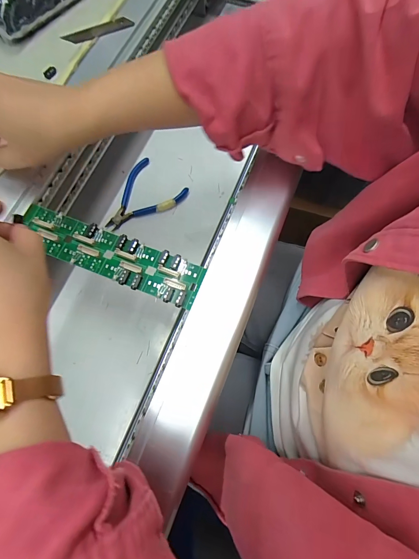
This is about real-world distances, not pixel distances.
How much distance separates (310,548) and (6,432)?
0.157 m

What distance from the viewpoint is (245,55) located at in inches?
8.42

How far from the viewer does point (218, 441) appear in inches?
13.75

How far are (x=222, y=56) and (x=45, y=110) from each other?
134 mm

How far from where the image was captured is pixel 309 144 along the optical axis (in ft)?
0.837

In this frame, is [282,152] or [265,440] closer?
[282,152]

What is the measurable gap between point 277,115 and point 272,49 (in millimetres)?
44

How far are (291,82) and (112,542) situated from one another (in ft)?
0.924

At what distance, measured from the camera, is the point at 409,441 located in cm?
17.1

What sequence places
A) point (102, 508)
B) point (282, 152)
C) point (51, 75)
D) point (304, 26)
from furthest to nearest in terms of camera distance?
point (51, 75)
point (282, 152)
point (304, 26)
point (102, 508)

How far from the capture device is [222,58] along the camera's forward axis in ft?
0.711

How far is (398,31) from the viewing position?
0.189 metres

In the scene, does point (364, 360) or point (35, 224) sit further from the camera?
point (35, 224)

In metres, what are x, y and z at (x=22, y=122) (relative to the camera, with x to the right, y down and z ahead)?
(-0.139, -0.116, 0.229)

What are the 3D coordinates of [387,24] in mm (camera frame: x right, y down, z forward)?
(112, -160, 195)

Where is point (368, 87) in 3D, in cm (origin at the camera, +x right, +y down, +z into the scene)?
(10.9, -13.2, 21.2)

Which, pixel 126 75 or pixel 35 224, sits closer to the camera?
pixel 126 75

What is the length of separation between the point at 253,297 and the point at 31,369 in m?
0.187

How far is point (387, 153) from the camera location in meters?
0.239

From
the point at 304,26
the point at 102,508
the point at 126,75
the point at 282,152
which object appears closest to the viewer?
the point at 102,508

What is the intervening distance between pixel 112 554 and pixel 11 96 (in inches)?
11.17

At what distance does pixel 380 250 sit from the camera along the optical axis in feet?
0.734

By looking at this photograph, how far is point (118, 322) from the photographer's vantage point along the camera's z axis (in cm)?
36.9
